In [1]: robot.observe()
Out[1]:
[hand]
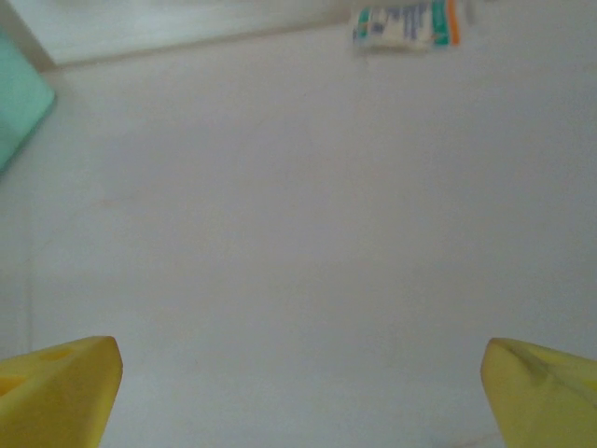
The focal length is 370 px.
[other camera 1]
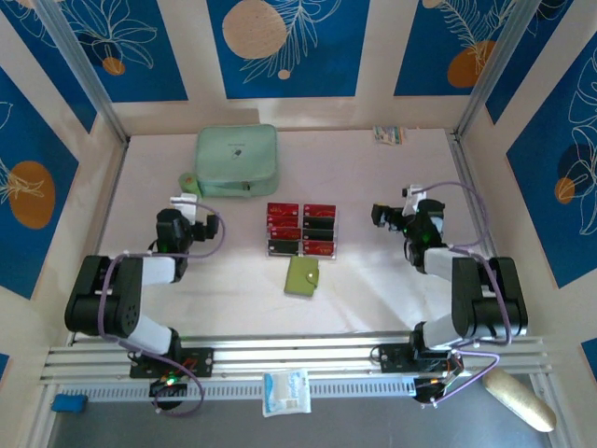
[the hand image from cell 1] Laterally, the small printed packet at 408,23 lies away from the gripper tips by 10 centimetres right.
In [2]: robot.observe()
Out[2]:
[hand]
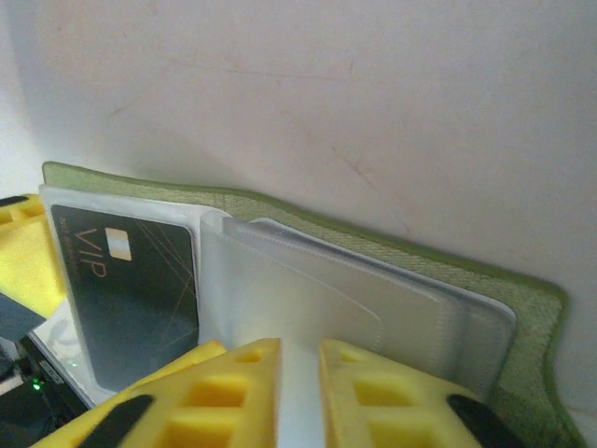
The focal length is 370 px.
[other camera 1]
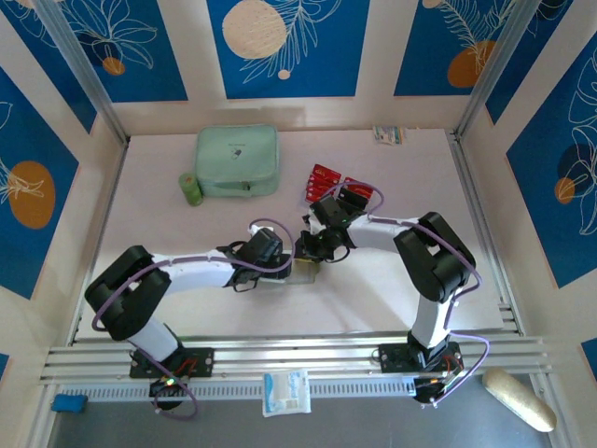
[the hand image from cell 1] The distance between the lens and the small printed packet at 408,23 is 35 centimetres.
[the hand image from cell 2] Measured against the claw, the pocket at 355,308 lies right.
